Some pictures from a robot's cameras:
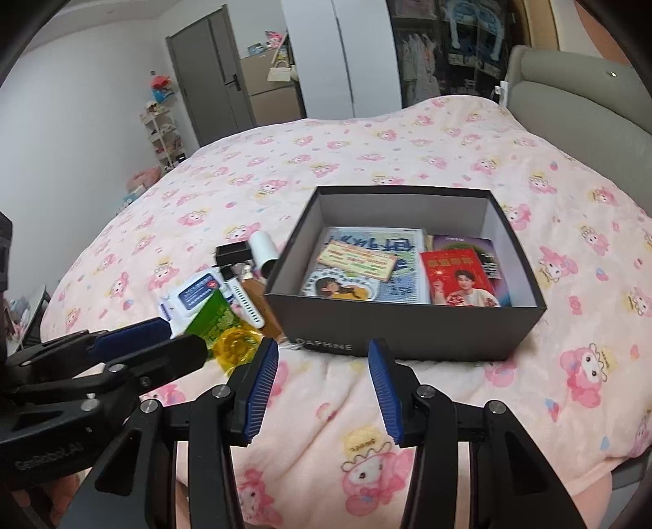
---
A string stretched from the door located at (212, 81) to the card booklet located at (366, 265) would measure 282.8cm.
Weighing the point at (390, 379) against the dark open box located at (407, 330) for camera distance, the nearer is the point at (390, 379).
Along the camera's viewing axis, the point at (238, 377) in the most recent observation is 8.5cm out.
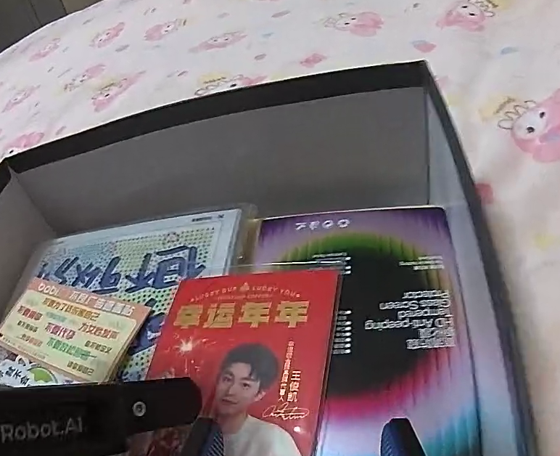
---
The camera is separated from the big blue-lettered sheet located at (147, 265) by 25.6cm.
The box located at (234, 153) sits 26.5cm from the camera.
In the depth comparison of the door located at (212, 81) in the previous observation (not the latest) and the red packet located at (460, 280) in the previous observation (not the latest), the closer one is the red packet.
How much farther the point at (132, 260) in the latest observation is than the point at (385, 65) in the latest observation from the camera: 4.0cm.
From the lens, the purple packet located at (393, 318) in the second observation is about 18.7cm away.
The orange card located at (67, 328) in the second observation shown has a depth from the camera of 23.1cm.
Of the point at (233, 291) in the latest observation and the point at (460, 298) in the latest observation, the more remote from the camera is the point at (233, 291) in the latest observation.
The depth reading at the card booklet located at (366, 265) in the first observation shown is 33.8cm.
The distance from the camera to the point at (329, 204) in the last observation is 28.5cm.
